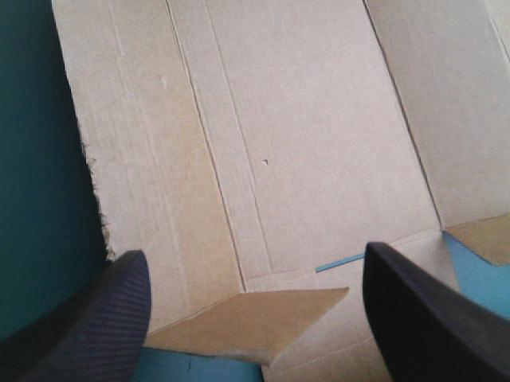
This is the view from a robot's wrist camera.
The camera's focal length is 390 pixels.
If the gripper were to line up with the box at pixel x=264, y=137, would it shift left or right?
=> right
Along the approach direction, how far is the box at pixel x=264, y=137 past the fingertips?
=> Close to 21.7 centimeters.
